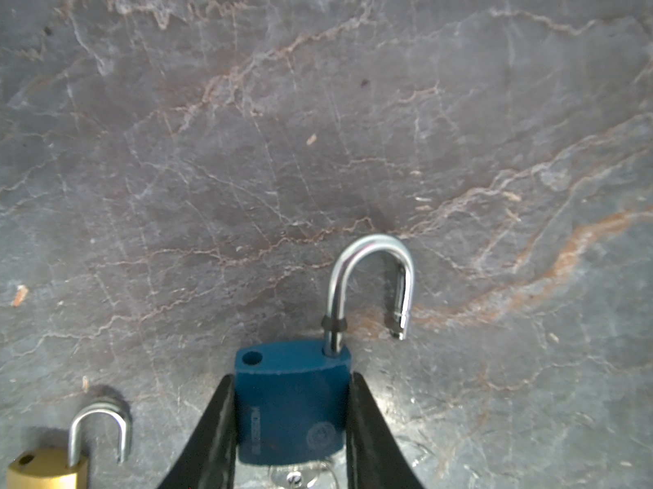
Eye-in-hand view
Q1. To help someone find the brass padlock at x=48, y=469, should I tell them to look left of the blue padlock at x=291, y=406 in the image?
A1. yes

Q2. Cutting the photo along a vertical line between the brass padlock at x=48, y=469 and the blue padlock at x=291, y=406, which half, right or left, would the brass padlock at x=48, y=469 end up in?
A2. left

